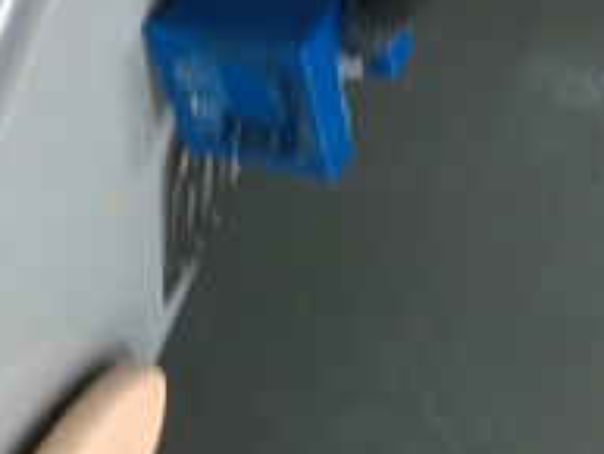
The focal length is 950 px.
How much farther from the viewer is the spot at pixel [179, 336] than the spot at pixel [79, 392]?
222 millimetres
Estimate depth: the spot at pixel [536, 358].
462 millimetres
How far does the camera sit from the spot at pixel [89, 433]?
241 millimetres
